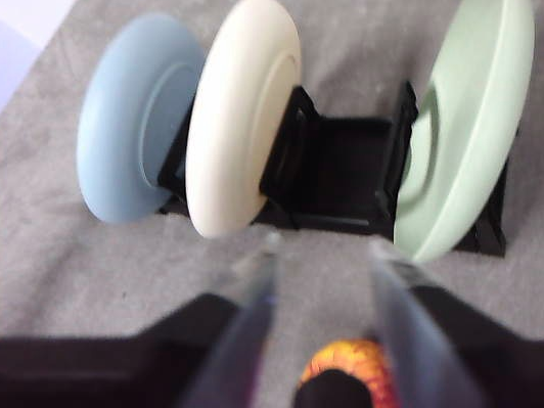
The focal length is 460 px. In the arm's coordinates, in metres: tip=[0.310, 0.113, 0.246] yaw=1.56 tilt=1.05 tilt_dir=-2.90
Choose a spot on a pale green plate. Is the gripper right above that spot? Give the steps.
Pale green plate: pixel (444, 209)
Where the gripper would land: (458, 389)
Offset right in the image ≈ 0.026 m, ignoring height (the point only appears left of the landing spot because of the viewpoint)
Offset up in the image ≈ 0.052 m
Image right, in the arm's axes = (cos(yaw), sin(yaw)) = (cos(1.56), sin(1.56)) = (0.011, 1.000)
Image up, in the arm's axes = (-sin(yaw), cos(yaw)) = (-1.000, 0.011)
Move = offset right × image right + offset up × image up = 0.026 × (0.011, 1.000) + 0.052 × (-1.000, 0.011) = (-0.052, 0.027) m
Goal = tip + move = (0.310, 0.113) + (-0.052, 0.027) = (0.258, 0.140) m
Length of the move = √((-0.052)² + 0.027²) = 0.059 m
Lined up (within 0.02 m)? 0.059 ≥ 0.02, so no
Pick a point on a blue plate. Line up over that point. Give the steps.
Blue plate: pixel (144, 83)
Where the gripper would land: (458, 389)
Offset right in the image ≈ -0.190 m
Offset up in the image ≈ 0.210 m
Image right, in the arm's axes = (cos(yaw), sin(yaw)) = (cos(1.56), sin(1.56)) = (0.011, 1.000)
Image up, in the arm's axes = (-sin(yaw), cos(yaw)) = (-1.000, 0.011)
Move = offset right × image right + offset up × image up = -0.190 × (0.011, 1.000) + 0.210 × (-1.000, 0.011) = (-0.212, -0.188) m
Goal = tip + move = (0.310, 0.113) + (-0.212, -0.188) = (0.098, -0.075) m
Length of the move = √((-0.212)² + (-0.188)²) = 0.283 m
Lined up to begin with (within 0.02 m)? 0.283 ≥ 0.02, so no
